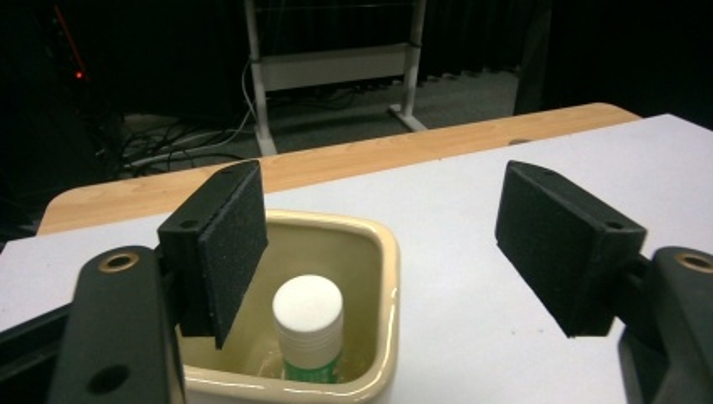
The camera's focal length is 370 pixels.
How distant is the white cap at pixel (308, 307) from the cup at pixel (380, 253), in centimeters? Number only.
3.9
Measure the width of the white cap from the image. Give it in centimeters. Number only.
2.3
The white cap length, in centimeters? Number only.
3.4
